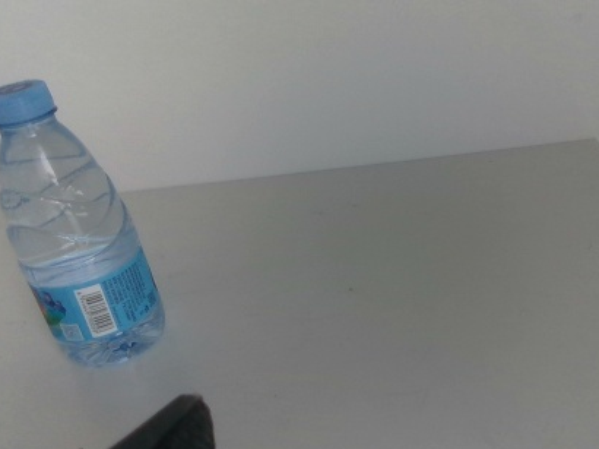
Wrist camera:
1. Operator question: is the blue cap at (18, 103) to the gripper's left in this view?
Yes.
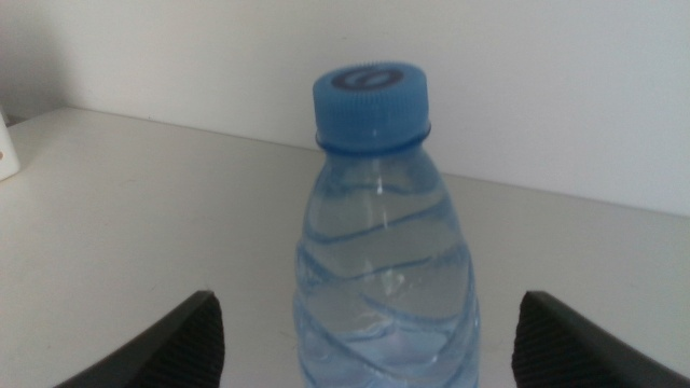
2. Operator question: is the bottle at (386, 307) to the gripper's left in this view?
No.
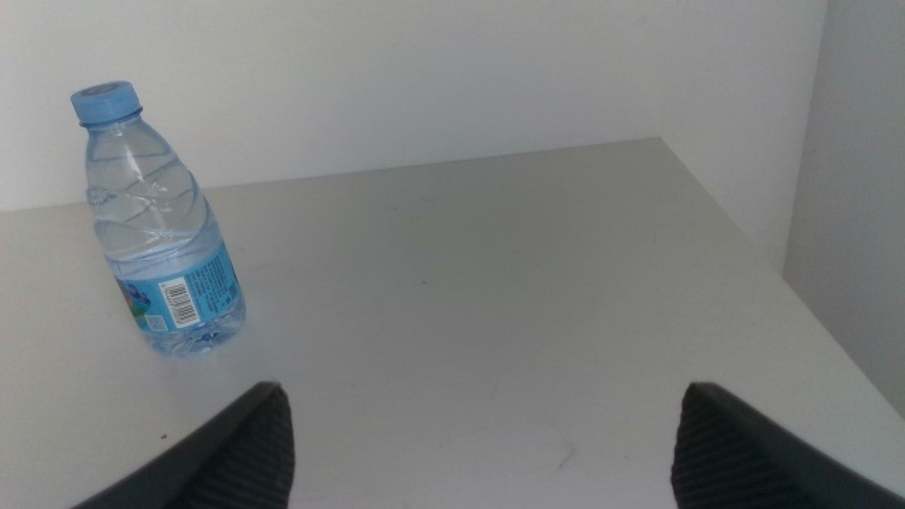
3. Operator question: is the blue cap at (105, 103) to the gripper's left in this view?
Yes.
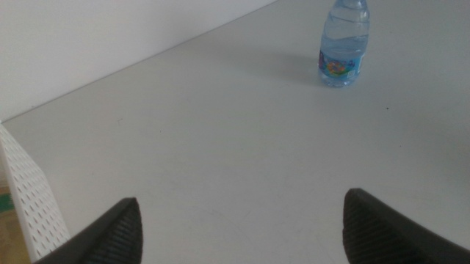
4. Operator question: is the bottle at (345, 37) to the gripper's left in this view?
No.
